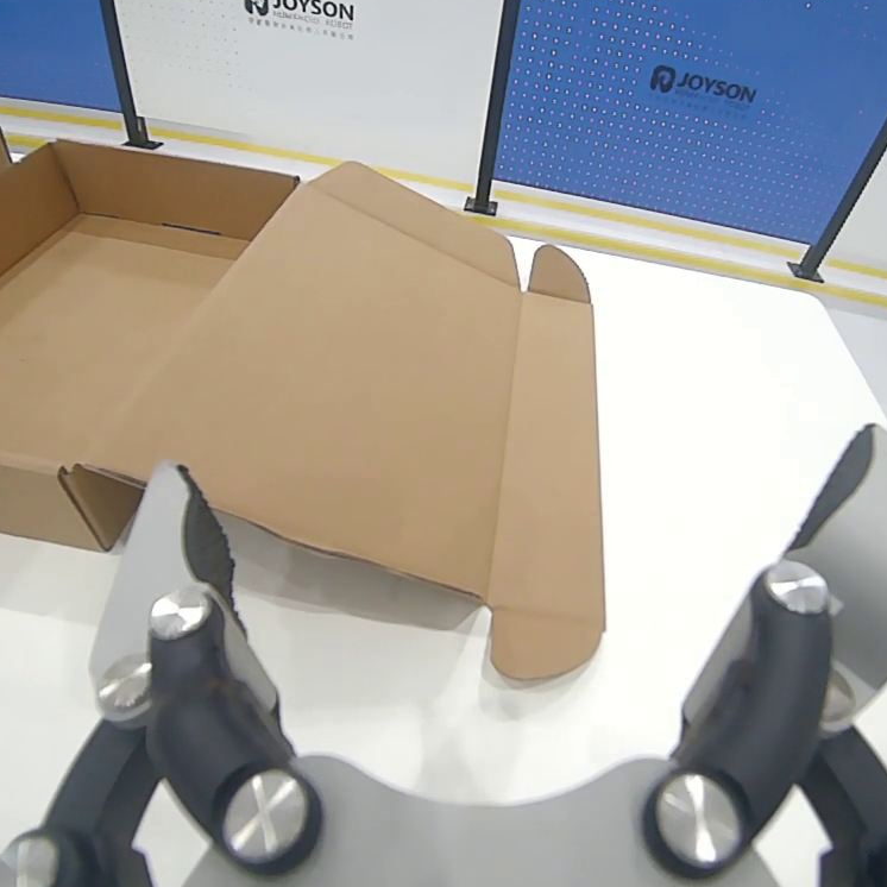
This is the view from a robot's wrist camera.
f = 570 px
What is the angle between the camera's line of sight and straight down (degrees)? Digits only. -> 42
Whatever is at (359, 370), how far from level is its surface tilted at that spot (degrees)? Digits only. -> 17
